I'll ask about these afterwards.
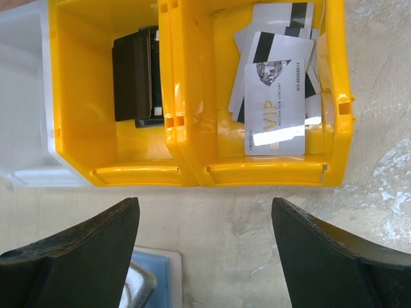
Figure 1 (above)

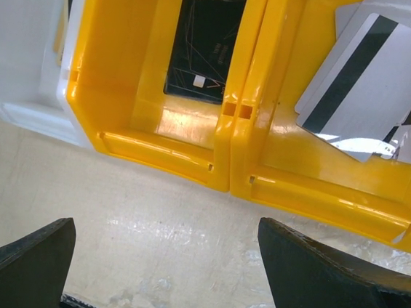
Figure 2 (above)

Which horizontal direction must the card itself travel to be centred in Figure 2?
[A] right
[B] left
[B]
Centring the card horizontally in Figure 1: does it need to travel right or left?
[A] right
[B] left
[B]
